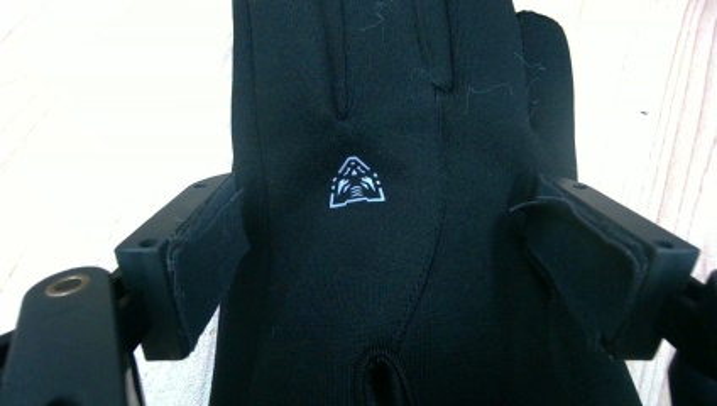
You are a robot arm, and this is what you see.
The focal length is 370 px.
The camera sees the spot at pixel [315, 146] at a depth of 10.8 centimeters.
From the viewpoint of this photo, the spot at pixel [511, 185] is 10.5 centimeters away.
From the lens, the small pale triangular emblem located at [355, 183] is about 10.5 centimeters away.
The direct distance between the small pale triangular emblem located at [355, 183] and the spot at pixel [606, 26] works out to 12.2 centimeters.
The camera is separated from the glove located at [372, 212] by 10.2 centimeters.
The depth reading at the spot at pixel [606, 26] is 14.2 centimeters.
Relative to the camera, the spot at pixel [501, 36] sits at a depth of 12.5 centimeters.
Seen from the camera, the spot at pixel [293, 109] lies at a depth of 11.1 centimeters.
